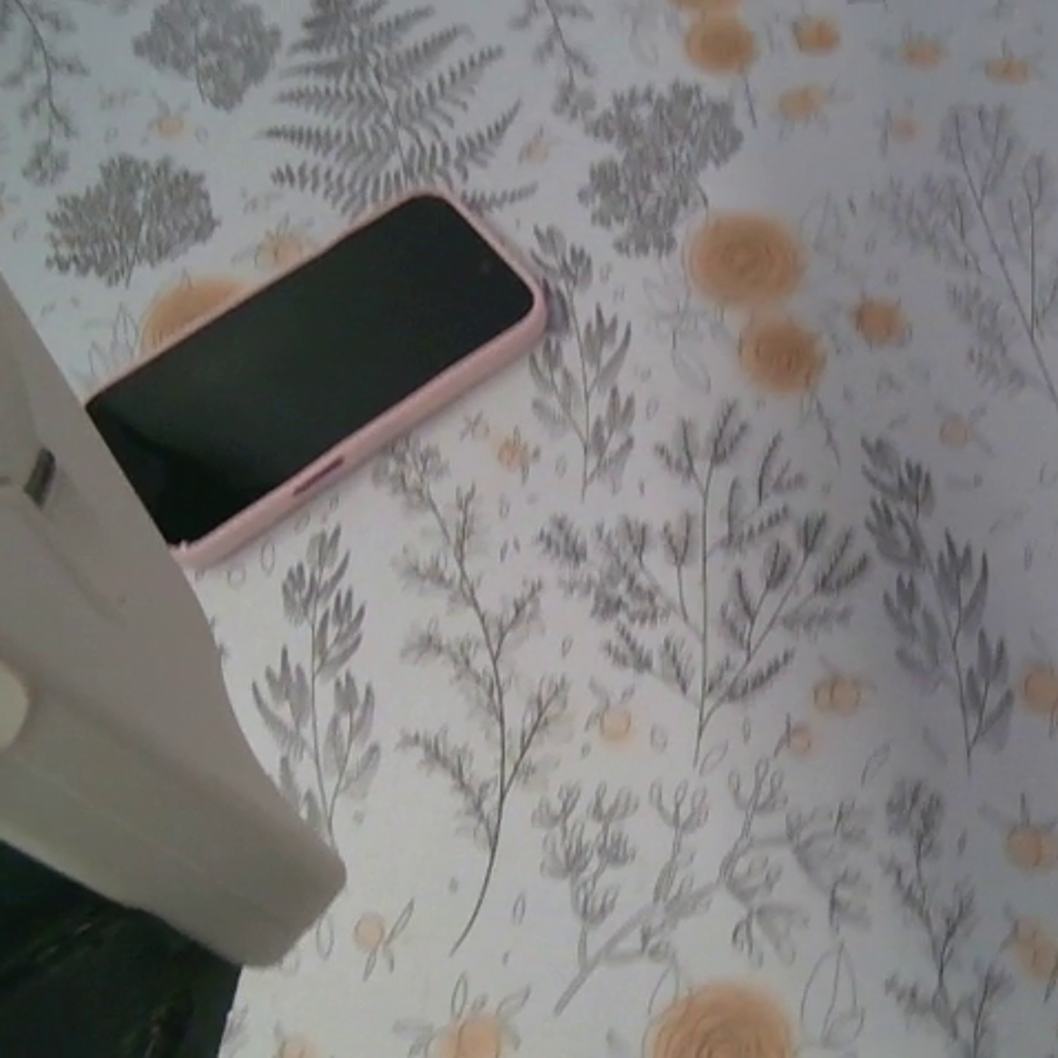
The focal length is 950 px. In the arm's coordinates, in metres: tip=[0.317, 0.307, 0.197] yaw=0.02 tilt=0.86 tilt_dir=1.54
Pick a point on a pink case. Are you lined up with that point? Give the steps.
Pink case: pixel (499, 350)
Spot straight below the gripper: (640, 922)
Error right in the image ≈ -0.049 m
Error up in the image ≈ 0.178 m
Image right, in the arm's axes = (cos(yaw), sin(yaw)) = (cos(0.02), sin(0.02)) = (1.000, 0.020)
Image up, in the arm's axes = (-sin(yaw), cos(yaw)) = (-0.020, 1.000)
Move = error right × image right + error up × image up = -0.049 × (1.000, 0.020) + 0.178 × (-0.020, 1.000) = (-0.053, 0.177) m
Goal = tip + move = (0.317, 0.307) + (-0.053, 0.177) = (0.264, 0.484) m
Length of the move = √((-0.053)² + 0.177²) = 0.185 m
Lined up (within 0.02 m)? 0.185 ≥ 0.02, so no
